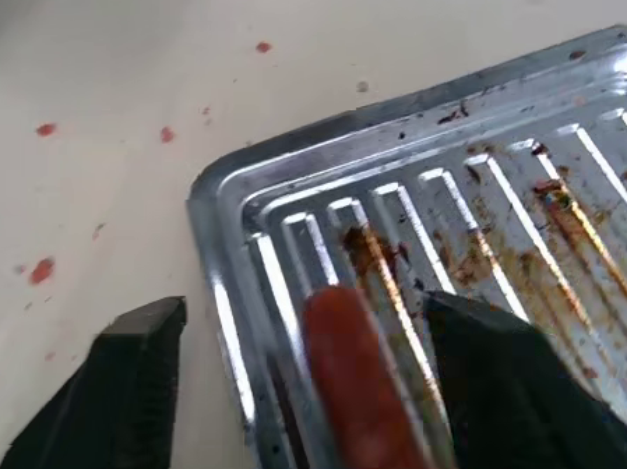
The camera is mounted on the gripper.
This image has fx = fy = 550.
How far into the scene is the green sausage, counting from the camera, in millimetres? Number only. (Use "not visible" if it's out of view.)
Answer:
not visible
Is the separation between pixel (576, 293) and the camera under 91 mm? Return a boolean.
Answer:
False
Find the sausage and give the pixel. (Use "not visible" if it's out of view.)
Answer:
(366, 412)
